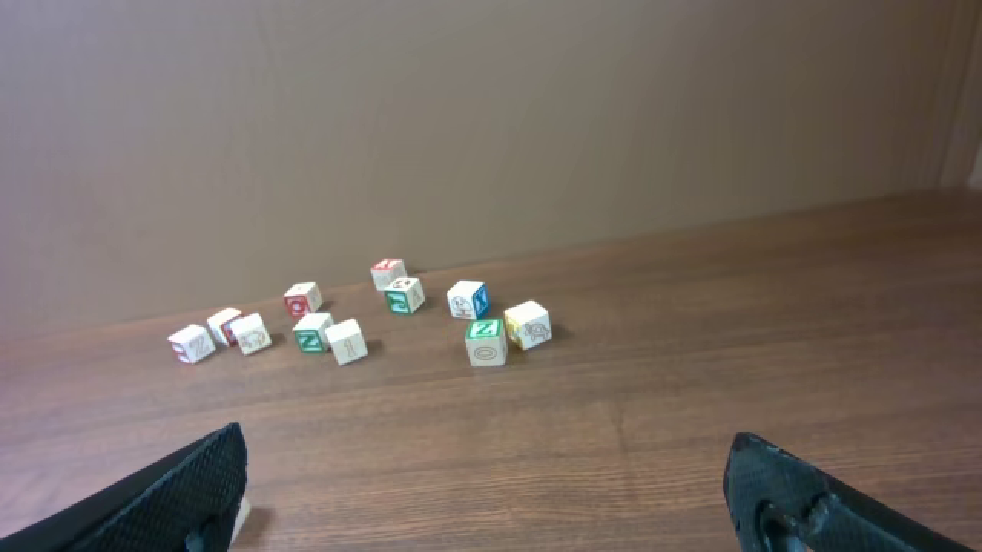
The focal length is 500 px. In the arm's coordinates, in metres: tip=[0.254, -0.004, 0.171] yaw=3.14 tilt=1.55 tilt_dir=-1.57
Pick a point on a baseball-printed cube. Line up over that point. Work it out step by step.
Baseball-printed cube: at (527, 316)
Spot straight below the gripper: below the image
Error right in the image ≈ 0.007 m
Error up in the image ≈ 0.316 m
Image right, in the arm's axes = (cos(yaw), sin(yaw)) = (cos(3.14), sin(3.14)) = (-1.000, 0.002)
Image up, in the arm's axes = (-sin(yaw), cos(yaw)) = (-0.002, -1.000)
Move = error right × image right + error up × image up = 0.007 × (-1.000, 0.002) + 0.316 × (-0.002, -1.000) = (-0.008, -0.316) m
Target = tip + move = (0.254, -0.004) + (-0.008, -0.316) = (0.246, -0.320) m
Length of the move = √((-0.008)² + (-0.316)²) = 0.316 m
Lined up before moving (within 0.02 m)? 0.316 ≥ 0.02, so no
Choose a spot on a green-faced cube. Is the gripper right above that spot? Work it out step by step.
Green-faced cube: at (485, 342)
Spot straight below the gripper: below the image
Error right in the image ≈ -0.031 m
Error up in the image ≈ 0.293 m
Image right, in the arm's axes = (cos(yaw), sin(yaw)) = (cos(3.14), sin(3.14)) = (-1.000, 0.002)
Image up, in the arm's axes = (-sin(yaw), cos(yaw)) = (-0.002, -1.000)
Move = error right × image right + error up × image up = -0.031 × (-1.000, 0.002) + 0.293 × (-0.002, -1.000) = (0.030, -0.293) m
Target = tip + move = (0.254, -0.004) + (0.030, -0.293) = (0.284, -0.297) m
Length of the move = √(0.030² + (-0.293)²) = 0.295 m
Lined up (within 0.02 m)? 0.295 ≥ 0.02, so no
